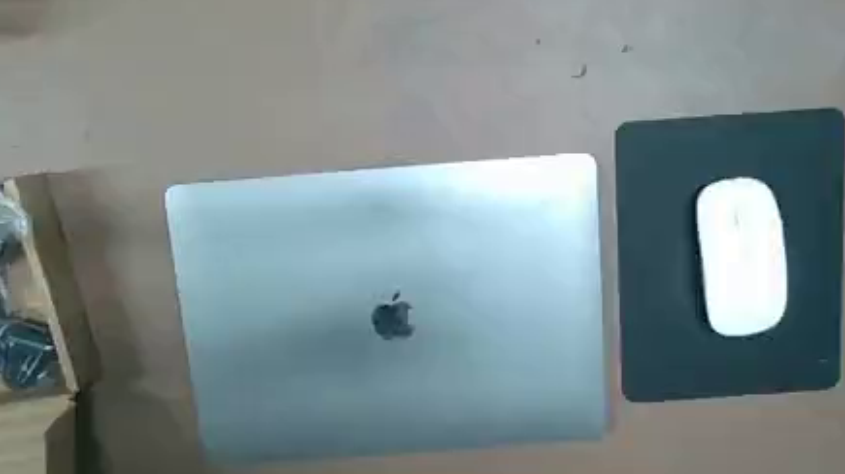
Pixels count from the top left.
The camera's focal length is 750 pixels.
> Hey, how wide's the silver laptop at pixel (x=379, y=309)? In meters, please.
Maybe 0.21 meters.
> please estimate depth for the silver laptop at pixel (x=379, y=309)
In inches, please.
I'd say 22 inches.
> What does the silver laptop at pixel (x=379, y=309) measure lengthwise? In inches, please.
Around 12 inches long.
